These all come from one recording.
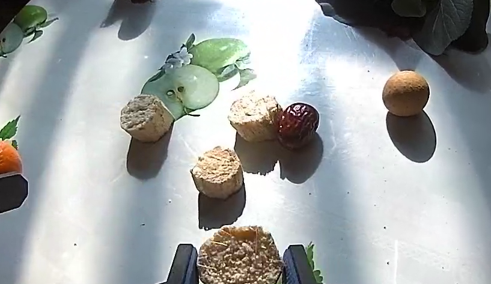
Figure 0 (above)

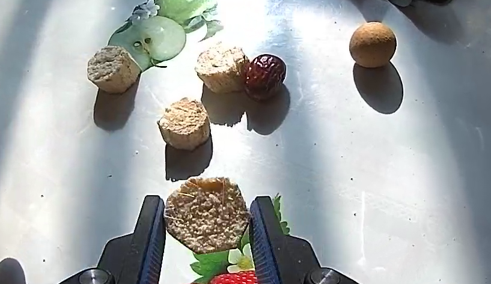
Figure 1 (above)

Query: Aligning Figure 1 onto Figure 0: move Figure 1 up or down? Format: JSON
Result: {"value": "down"}
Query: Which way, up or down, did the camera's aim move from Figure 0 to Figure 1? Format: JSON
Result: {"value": "down"}
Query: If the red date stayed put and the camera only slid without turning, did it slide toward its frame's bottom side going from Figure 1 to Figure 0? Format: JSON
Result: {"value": "no"}
